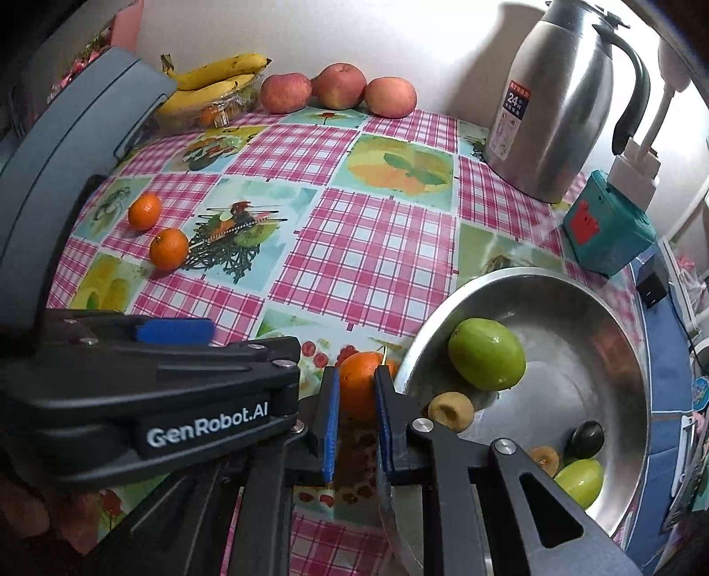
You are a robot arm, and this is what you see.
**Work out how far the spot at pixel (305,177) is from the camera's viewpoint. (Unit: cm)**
Approximately 24.5 cm

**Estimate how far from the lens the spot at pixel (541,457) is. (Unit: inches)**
Approximately 4.6 in

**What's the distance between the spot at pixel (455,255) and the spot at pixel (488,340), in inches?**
Approximately 3.6 in

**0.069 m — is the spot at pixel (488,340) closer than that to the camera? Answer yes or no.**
No

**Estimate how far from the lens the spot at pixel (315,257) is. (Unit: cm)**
Approximately 20.1 cm

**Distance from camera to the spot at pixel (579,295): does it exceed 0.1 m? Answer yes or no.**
Yes

